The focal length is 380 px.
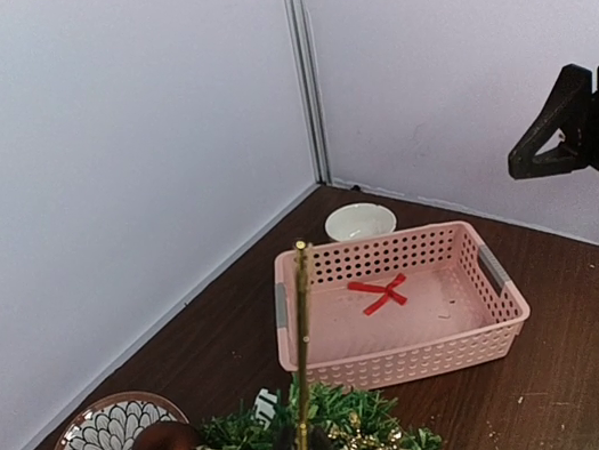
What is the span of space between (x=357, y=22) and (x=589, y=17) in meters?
0.43

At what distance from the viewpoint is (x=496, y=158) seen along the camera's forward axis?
2.180 ft

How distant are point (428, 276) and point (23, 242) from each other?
0.59 metres

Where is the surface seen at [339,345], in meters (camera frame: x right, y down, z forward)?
(0.054, 0.162, 0.498)

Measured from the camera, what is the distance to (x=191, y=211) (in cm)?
64.1

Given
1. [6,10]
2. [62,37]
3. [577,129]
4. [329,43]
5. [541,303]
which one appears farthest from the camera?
[329,43]

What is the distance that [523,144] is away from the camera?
0.574 feet

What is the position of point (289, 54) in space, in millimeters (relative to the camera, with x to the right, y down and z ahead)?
(-21, -362, 763)

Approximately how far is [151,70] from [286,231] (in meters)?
0.40

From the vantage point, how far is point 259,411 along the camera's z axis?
0.692ft

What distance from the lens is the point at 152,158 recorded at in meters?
0.56

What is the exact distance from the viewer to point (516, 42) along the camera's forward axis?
53.0cm

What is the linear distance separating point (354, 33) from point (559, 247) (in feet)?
1.84

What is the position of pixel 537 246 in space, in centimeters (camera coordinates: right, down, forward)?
(42.1, 3.3, 58.9)

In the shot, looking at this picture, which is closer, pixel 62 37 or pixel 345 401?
pixel 345 401

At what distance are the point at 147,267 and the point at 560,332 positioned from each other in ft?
2.07

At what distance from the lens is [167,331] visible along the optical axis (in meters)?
0.57

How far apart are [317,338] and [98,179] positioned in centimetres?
38.0

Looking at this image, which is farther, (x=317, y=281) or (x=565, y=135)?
(x=317, y=281)

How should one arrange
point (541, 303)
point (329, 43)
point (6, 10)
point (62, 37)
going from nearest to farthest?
point (6, 10), point (62, 37), point (541, 303), point (329, 43)

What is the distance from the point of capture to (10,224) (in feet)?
1.28

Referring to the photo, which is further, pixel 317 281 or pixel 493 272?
pixel 317 281

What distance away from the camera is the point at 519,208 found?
0.68 meters
